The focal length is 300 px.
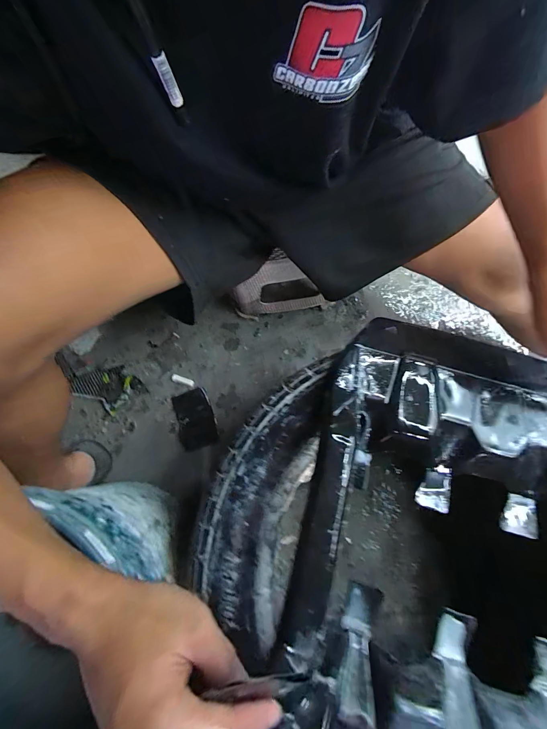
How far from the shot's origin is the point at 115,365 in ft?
2.015

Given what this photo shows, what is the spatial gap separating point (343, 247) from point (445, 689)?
20.86 inches

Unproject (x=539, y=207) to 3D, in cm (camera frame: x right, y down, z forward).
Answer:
(26.0, -15.4, 29.1)

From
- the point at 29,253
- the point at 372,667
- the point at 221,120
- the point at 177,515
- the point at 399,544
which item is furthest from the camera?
the point at 399,544

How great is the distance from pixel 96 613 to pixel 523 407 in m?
0.468

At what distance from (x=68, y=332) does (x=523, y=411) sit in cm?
52.1

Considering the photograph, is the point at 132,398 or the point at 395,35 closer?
the point at 395,35

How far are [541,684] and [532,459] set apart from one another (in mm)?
224

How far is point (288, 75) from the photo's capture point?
203mm

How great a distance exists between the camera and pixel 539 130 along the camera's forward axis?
27.1 centimetres

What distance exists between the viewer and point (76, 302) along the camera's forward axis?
30.5cm

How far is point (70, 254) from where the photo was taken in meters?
0.293

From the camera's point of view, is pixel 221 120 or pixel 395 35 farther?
pixel 221 120

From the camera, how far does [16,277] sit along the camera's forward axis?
9.93 inches

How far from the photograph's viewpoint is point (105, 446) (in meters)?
0.576

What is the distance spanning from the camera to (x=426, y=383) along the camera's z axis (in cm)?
36.7

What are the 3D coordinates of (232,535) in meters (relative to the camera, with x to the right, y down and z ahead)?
(-0.047, 0.197, 0.342)

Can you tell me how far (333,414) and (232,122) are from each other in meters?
0.281

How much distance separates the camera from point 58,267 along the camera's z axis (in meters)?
0.285

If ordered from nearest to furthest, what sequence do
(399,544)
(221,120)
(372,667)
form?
(221,120) → (372,667) → (399,544)

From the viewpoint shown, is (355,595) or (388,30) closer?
(388,30)

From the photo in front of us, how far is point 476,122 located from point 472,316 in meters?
0.481

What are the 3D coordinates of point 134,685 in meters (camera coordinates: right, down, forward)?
(-0.083, 0.192, 0.178)
